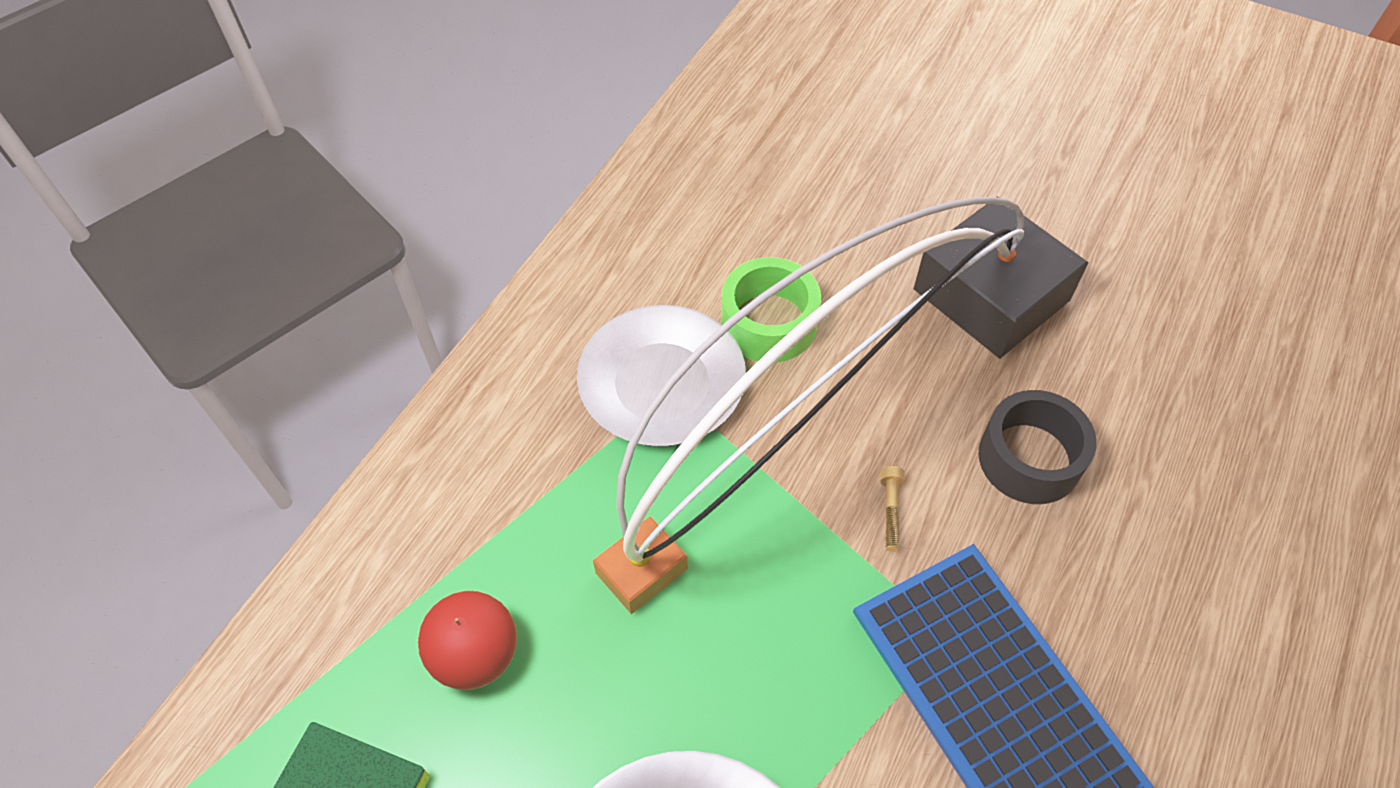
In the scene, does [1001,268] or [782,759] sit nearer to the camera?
[782,759]

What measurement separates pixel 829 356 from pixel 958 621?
307 mm

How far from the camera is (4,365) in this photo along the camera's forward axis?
2210 millimetres

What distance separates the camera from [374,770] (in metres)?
0.834

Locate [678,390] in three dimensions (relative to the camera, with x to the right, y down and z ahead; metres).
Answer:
(-0.022, -0.004, 1.054)

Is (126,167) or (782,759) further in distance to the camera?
(126,167)

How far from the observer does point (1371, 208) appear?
1191 millimetres

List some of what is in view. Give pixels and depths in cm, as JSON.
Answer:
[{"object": "bolt", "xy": [892, 485], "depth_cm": 98.3}]

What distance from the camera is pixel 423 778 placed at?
0.842 m

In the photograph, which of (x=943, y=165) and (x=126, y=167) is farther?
(x=126, y=167)

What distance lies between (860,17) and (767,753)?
3.127 ft

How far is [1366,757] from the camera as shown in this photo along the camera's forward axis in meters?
0.866

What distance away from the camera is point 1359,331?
1099mm

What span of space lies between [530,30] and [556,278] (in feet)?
6.143

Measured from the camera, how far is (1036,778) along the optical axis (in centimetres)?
83.9

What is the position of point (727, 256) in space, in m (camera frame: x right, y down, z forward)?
(0.030, -0.152, 1.155)

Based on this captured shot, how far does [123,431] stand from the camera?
212.3 centimetres

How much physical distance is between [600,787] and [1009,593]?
1.281ft
